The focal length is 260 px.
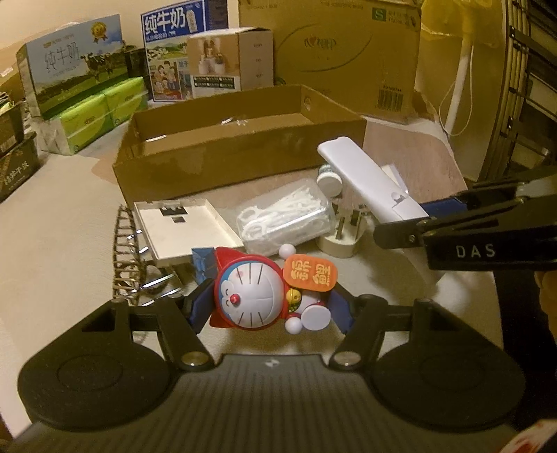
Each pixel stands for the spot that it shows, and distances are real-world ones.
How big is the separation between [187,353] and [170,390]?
0.015 meters

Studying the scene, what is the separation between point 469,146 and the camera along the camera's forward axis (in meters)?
0.807

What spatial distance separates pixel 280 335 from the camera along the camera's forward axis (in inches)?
7.14

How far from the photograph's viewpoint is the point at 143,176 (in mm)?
263

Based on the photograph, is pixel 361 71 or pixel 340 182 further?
pixel 361 71

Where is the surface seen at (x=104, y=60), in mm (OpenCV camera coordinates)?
(-410, -392, 448)

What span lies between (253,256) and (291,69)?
510mm

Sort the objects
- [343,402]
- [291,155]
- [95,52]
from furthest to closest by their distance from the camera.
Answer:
[95,52] → [291,155] → [343,402]

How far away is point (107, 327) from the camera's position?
7.4 cm

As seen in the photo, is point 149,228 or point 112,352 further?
point 149,228

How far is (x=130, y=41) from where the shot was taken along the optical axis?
44.18 inches

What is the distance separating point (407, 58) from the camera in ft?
1.277

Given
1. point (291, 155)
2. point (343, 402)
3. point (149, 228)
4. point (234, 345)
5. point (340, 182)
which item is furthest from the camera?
point (291, 155)

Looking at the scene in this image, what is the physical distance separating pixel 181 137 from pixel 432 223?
0.425 metres

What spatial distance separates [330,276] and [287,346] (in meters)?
0.079

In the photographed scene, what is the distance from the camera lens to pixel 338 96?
1.665 ft

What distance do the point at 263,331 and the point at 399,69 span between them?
52.2 cm

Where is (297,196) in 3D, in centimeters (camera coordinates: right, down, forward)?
(2.3, -2.2, 23.8)

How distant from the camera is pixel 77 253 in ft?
0.766

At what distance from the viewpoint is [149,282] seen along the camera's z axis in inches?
7.61

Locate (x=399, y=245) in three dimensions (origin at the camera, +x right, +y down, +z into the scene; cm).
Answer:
(8.0, 1.6, 14.8)

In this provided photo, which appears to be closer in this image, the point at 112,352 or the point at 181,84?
the point at 112,352

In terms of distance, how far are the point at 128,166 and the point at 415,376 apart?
293 mm
